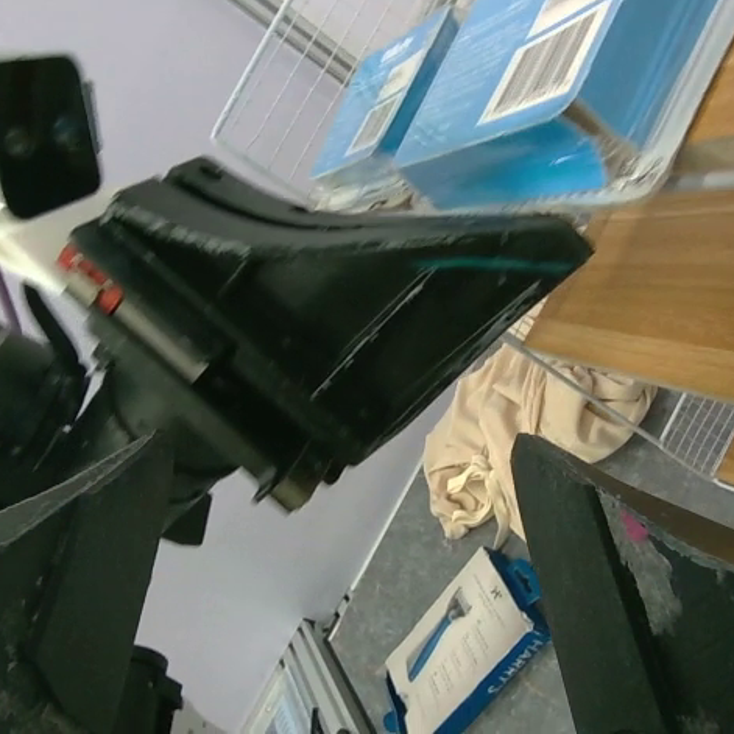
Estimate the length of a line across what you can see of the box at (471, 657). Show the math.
True size ≈ 11.7 cm
Edge pixels: (424, 617), (506, 687)
Size in the image = sqrt((506 - 424)^2 + (687 - 617)^2) = 108 px
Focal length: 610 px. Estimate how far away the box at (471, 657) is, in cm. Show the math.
Depth = focal length * true size / size in the image = 610 * 11.7 / 108 = 66.1 cm
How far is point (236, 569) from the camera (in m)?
0.901
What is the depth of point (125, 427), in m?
0.198
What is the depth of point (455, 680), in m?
0.608
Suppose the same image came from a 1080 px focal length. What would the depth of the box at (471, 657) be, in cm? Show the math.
Depth = focal length * true size / size in the image = 1080 * 11.7 / 108 = 117.0 cm
